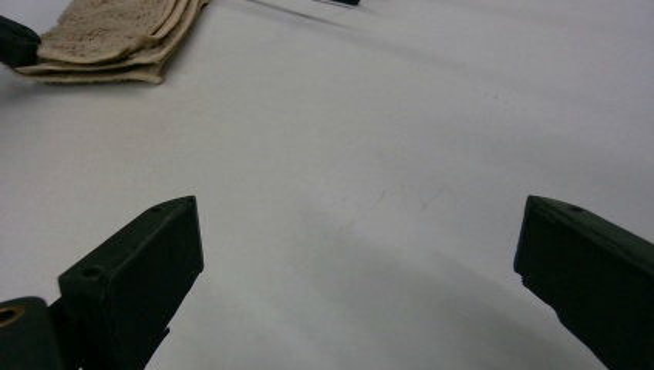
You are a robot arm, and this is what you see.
Query: How long would a straight line from the spot at 171,332 to the towel seen at 116,39 be?
Result: ~23 centimeters
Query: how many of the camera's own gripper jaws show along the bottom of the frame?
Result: Two gripper jaws are visible, one on each side.
Query: What's the depth to the towel seen at 116,39?
Result: ~25 centimeters
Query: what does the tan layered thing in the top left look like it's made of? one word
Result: Fabric
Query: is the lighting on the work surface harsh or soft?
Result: The lighting is soft, with only faint, blurry shadows on the surface.
